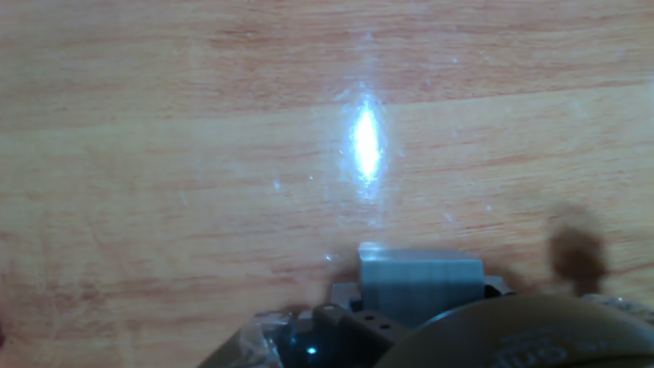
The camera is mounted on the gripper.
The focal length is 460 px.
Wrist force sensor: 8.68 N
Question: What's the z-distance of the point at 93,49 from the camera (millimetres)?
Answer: Approximately 247 millimetres.

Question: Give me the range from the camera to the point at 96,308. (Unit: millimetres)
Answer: Its depth is about 241 millimetres.

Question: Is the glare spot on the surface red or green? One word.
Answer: White

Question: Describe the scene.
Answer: The view looks down on a mostly bare surface with a light wood grain and a bright glare spot near the middle. Along the bottom edge are gripper parts, including a grey block-shaped piece and a rounded, dark piece with faint lettering. A dark shadow falls on the surface at the right.

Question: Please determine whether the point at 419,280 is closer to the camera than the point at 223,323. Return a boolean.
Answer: true

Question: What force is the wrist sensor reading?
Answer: 8.68 N

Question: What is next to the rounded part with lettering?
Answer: A grey, block-shaped piece is next to it.

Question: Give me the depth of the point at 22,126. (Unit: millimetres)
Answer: I'd estimate 247 millimetres.

